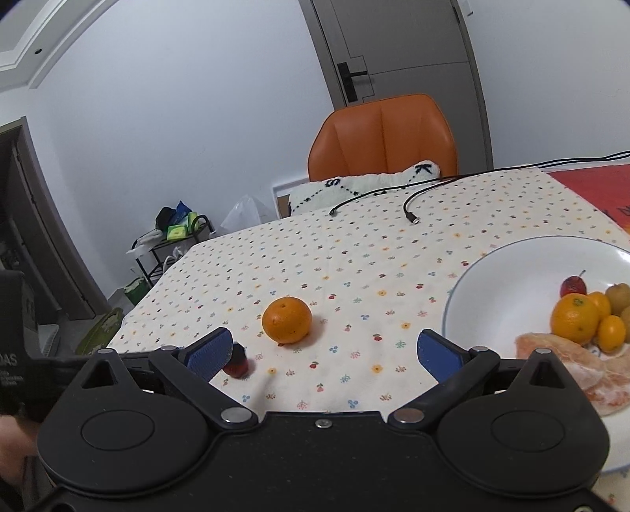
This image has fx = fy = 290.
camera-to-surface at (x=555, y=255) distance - 0.20 meters
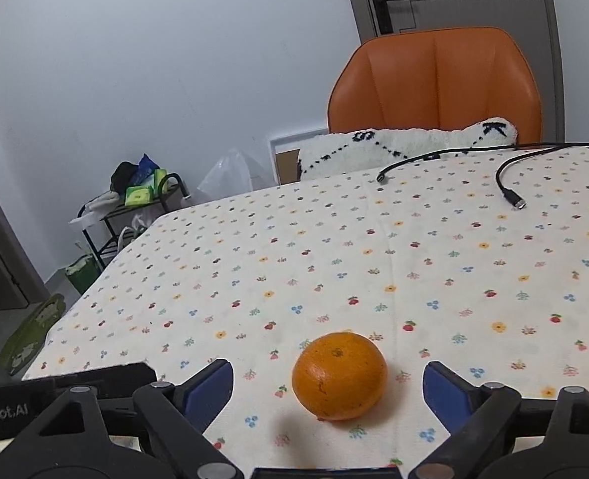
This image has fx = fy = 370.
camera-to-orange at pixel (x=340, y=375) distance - 0.15 meters
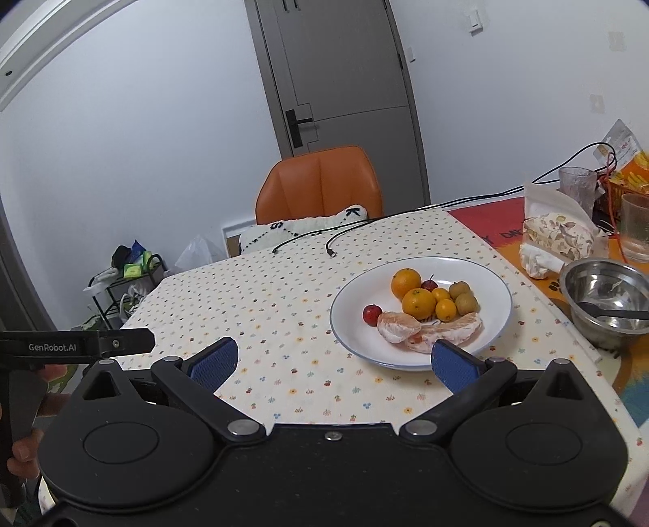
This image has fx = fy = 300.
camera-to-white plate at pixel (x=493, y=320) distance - 0.29 meters
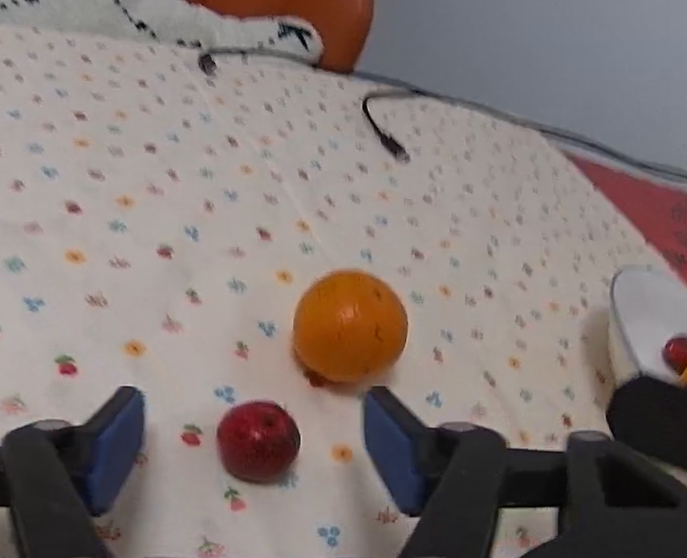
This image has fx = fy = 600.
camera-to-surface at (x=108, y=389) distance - 0.18 meters
